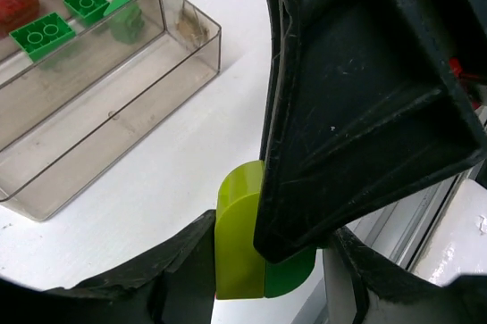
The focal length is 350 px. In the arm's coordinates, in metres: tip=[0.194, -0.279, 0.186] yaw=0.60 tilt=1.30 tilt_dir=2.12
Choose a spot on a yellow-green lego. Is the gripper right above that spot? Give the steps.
Yellow-green lego: at (237, 234)
Where the gripper would land: (271, 222)
Error right in the image ≈ -0.015 m
Error up in the image ≈ -0.011 m
Image right, in the arm's axes = (cos(yaw), sin(yaw)) = (cos(0.60), sin(0.60)) = (0.825, 0.565)
Image up, in the arm's axes = (-sin(yaw), cos(yaw)) = (-0.565, 0.825)
Move = error right * image right + error up * image up = -0.015 * (0.825, 0.565) + (-0.011) * (-0.565, 0.825) = (-0.006, -0.018) m
Goal = tip + move = (0.194, -0.279) + (-0.006, -0.018) = (0.188, -0.297) m
Distance to move = sqrt((-0.006)^2 + (-0.018)^2) = 0.019 m
Lined up (within 0.02 m)? 0.019 < 0.02, so yes
